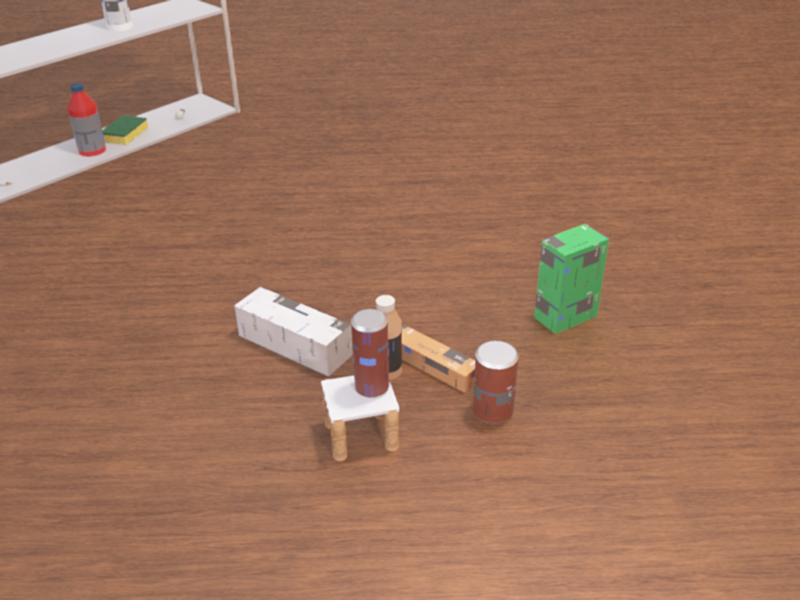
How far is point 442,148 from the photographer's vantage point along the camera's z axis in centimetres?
216.9

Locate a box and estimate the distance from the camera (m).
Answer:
(570, 277), 1.481 m

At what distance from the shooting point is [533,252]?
69.53 inches

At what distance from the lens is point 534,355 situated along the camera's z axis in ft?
4.90

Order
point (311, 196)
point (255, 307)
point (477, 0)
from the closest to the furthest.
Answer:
point (255, 307)
point (311, 196)
point (477, 0)

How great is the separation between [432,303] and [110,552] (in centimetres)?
73.4

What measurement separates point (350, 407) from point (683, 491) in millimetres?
503

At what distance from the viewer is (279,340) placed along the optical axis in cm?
148.4

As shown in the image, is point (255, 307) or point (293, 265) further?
point (293, 265)

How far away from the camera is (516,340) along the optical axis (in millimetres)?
1529

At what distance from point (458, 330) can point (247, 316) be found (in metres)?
0.38

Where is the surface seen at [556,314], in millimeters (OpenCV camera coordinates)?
(280, 26, 1520)

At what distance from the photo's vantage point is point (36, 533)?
1.19 meters

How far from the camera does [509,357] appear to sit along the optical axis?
1301 mm

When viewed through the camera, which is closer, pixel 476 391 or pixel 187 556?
pixel 187 556

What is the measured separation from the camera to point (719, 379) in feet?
4.72

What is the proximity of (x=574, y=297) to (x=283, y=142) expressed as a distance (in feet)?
3.32

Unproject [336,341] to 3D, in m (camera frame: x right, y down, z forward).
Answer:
(-0.108, 0.070, 1.439)
